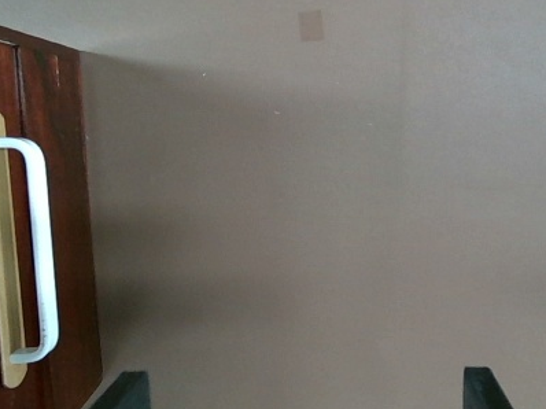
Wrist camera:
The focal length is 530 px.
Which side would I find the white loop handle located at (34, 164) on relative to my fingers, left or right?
Left.
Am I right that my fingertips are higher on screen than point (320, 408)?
Yes.
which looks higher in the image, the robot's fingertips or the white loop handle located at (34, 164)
The white loop handle located at (34, 164).
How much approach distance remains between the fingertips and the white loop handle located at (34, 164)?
234mm.
